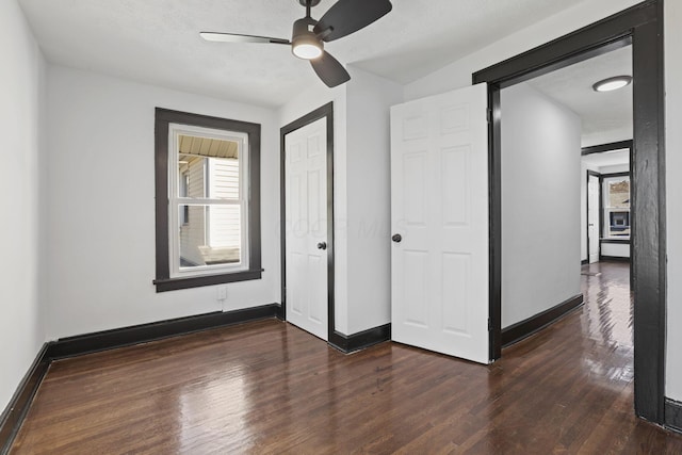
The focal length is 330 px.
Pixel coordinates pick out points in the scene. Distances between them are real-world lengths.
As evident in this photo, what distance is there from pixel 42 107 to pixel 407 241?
3.18 metres

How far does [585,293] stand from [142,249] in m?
5.96

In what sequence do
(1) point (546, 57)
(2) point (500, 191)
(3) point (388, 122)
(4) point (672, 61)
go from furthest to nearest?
(3) point (388, 122) → (2) point (500, 191) → (1) point (546, 57) → (4) point (672, 61)

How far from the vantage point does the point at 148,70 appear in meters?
2.96

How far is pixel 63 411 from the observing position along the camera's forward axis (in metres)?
2.05

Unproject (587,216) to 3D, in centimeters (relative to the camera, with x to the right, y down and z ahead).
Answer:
(598, -26, 811)

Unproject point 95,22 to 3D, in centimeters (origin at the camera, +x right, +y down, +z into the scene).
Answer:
(-166, -138, 226)

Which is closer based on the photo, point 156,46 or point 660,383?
point 660,383

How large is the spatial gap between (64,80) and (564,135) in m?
5.18

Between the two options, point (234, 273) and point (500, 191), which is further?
point (234, 273)

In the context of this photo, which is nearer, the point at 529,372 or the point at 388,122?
the point at 529,372

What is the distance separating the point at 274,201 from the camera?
161 inches

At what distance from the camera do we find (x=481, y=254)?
2623mm

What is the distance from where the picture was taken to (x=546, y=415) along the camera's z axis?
1.95 meters

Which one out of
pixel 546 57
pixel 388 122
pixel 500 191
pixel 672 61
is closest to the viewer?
pixel 672 61

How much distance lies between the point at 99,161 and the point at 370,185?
2.47 meters

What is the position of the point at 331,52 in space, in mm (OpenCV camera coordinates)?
(-74, -1421, 2723)

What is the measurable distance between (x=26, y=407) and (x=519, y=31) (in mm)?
4087

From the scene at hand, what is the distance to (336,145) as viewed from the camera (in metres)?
3.07

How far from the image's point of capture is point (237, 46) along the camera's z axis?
2.61 metres

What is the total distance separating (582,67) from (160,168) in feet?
13.5

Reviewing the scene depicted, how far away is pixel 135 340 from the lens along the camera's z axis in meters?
3.17

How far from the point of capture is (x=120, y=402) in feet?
7.09
